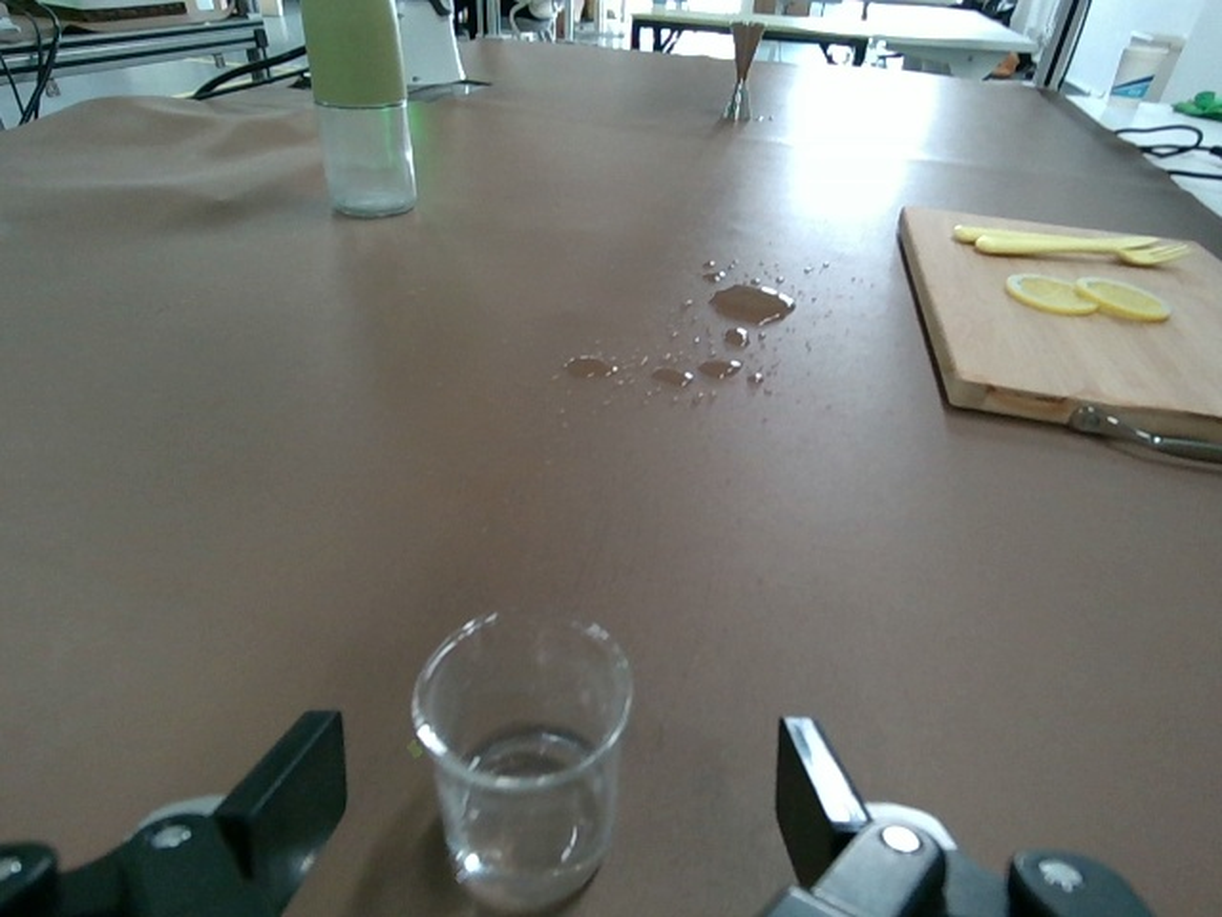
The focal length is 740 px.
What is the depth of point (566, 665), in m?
0.237
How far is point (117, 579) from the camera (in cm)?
26.3
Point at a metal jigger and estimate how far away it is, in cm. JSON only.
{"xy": [749, 33], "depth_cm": 100.5}
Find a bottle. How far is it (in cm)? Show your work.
Pixel: (354, 48)
Edges: (317, 111), (404, 100)
Size in the image = √((404 − 317)² + (111 − 100)²) = 88 px
True size ≈ 6.6 cm
Distance from the camera = focal length × true size ÷ size in the image = 740 × 6.6 ÷ 88 = 55.5 cm
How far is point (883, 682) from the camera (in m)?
0.245
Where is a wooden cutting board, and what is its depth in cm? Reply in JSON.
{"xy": [1016, 362], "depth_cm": 40.7}
